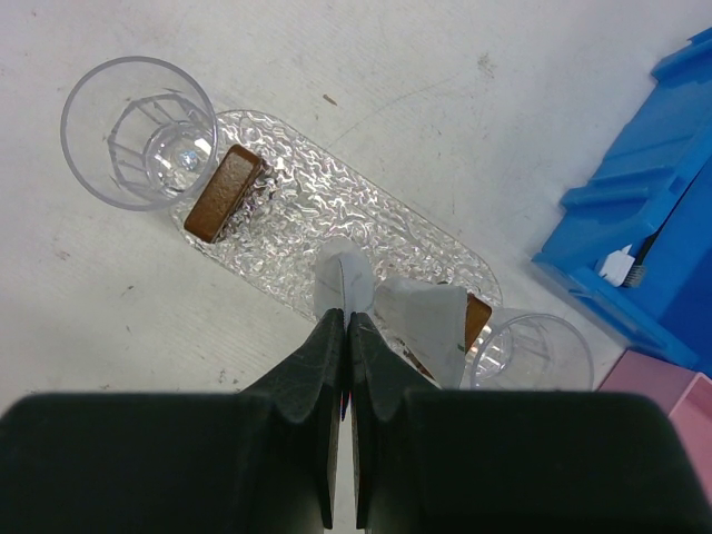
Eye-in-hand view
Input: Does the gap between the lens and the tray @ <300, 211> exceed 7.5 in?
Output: Yes
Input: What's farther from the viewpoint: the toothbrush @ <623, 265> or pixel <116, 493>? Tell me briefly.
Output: It's the toothbrush @ <623, 265>.
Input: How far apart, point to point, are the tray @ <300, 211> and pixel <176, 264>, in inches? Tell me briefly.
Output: The distance is about 4.0 in.
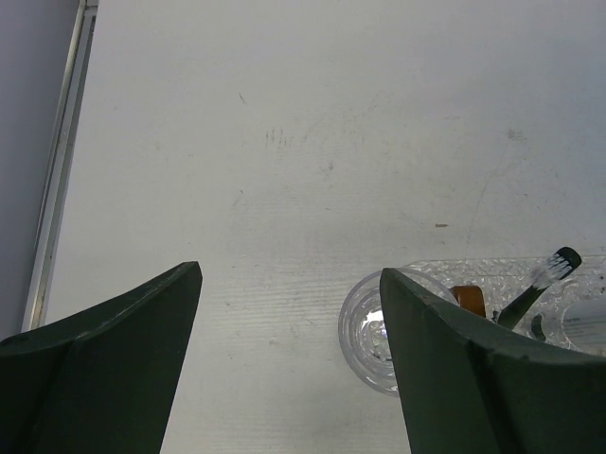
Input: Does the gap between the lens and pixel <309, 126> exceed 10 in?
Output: Yes
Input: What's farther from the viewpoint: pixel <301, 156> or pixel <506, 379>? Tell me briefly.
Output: It's pixel <301, 156>.
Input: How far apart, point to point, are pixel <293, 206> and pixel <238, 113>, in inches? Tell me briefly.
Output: The distance is about 5.1 in.
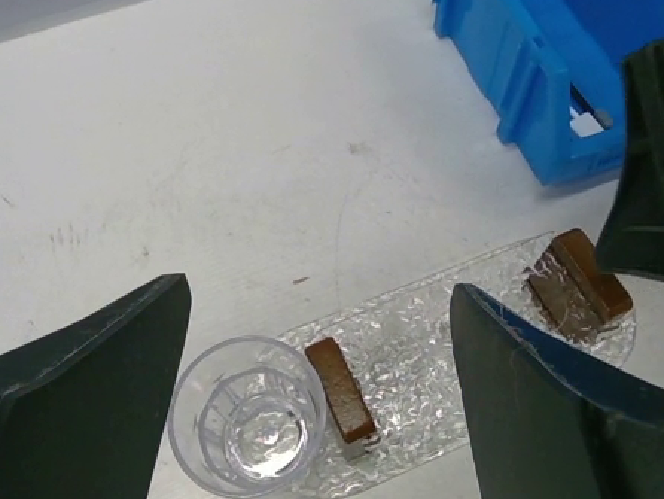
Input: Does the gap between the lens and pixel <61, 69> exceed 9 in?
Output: Yes
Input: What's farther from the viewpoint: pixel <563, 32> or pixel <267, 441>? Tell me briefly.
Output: It's pixel <563, 32>.
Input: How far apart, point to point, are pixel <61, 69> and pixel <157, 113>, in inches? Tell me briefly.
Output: The distance is about 4.5 in.
